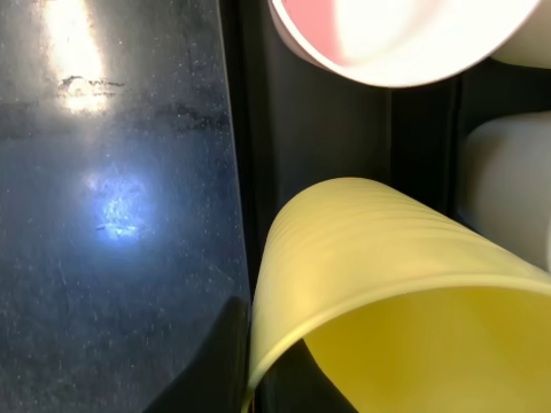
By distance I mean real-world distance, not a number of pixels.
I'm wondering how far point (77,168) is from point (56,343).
0.109 m.
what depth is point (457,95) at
0.180 m.
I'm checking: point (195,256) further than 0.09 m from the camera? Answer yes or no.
Yes.
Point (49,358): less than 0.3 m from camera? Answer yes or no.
Yes.
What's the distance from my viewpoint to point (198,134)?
0.188 m.
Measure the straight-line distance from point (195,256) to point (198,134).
0.067 m.
